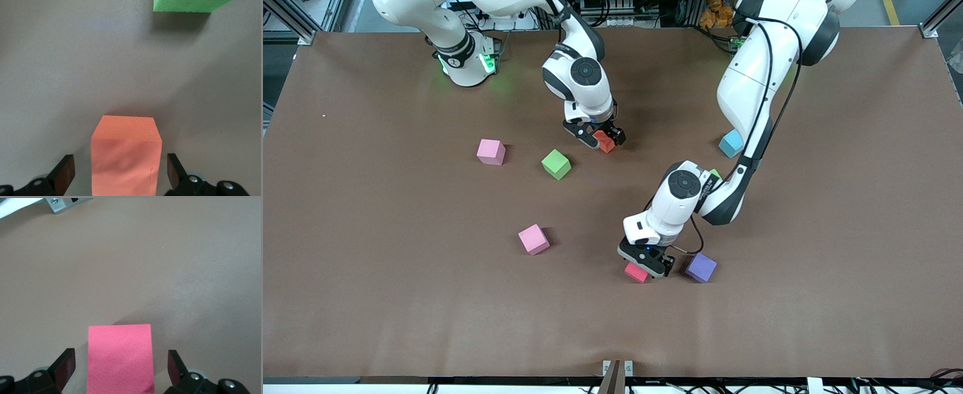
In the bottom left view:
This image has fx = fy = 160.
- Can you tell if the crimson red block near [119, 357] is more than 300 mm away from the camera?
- No
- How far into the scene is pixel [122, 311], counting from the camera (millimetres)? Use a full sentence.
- Pixel [122, 311] is at a depth of 214 mm.
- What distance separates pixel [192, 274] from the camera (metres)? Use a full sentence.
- From the viewpoint of this photo, pixel [192, 274] is 0.228 m away.
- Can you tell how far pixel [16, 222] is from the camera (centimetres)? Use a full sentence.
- Measured from the camera, pixel [16, 222] is 25.6 cm away.
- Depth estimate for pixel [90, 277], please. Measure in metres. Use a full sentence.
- Relative to the camera, pixel [90, 277] sits at a depth of 0.228 m.
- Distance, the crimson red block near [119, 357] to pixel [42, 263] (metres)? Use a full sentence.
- The crimson red block near [119, 357] and pixel [42, 263] sit about 0.188 m from each other.
